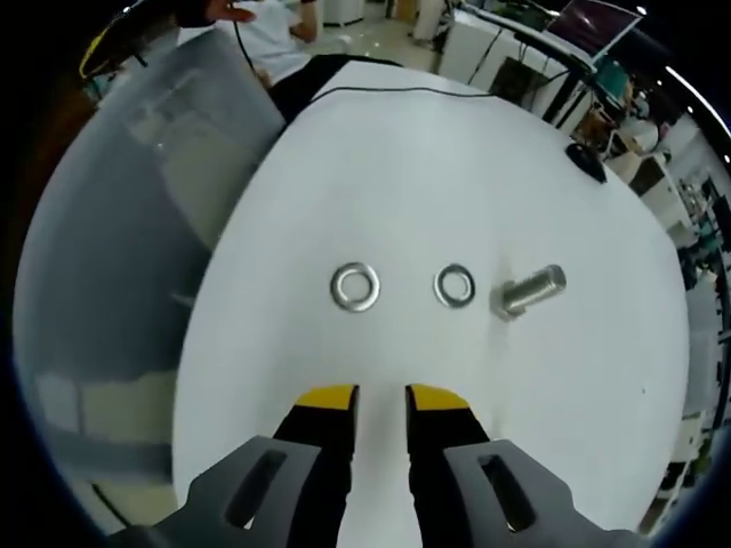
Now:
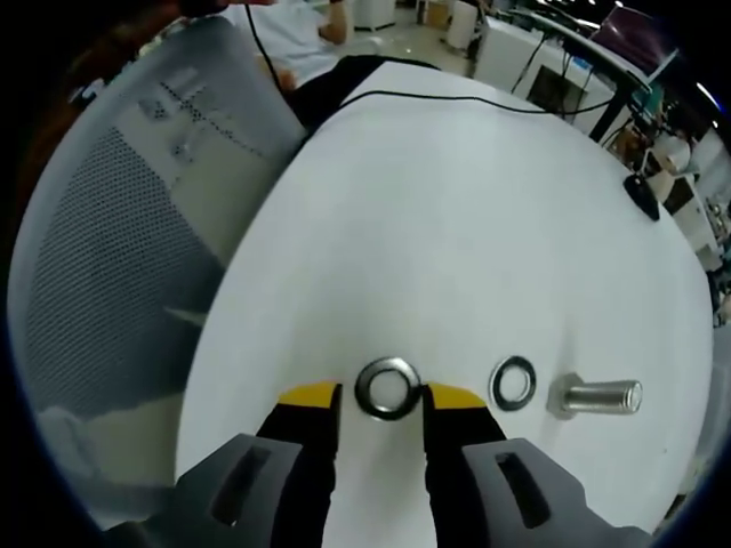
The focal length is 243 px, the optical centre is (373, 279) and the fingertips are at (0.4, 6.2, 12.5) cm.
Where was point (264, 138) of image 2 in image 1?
[248, 129]
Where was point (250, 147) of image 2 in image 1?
[236, 138]
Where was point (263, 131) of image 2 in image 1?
[249, 124]
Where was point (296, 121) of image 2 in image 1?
[276, 115]
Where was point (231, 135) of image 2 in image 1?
[224, 127]
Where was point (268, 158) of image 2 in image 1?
[251, 147]
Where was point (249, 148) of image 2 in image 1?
[235, 139]
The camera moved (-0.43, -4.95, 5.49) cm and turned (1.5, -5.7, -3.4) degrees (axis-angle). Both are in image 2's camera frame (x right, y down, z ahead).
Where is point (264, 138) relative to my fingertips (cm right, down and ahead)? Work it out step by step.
Match in image 1: (248, 129)
Lens distortion: too large to triangulate
Depth by eye ~ 17.1 cm
Right of the camera ~ -9.6 cm
Down from the camera ~ -12.3 cm
From the fingertips = (right, down, depth) - fingertips = (-9.6, -12.3, 17.1) - (0.4, 6.2, 12.5) = (-10.0, -18.5, 4.6) cm
Between the fingers? no
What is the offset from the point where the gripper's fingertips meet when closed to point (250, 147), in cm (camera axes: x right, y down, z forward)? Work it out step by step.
Match in image 1: (236, 138)
Lens distortion: too large to triangulate
Depth by eye ~ 16.5 cm
Right of the camera ~ -10.4 cm
Down from the camera ~ -11.2 cm
From the fingertips = (right, down, depth) - fingertips = (-10.4, -11.2, 16.5) - (0.4, 6.2, 12.5) = (-10.8, -17.4, 4.0) cm
Between the fingers? no
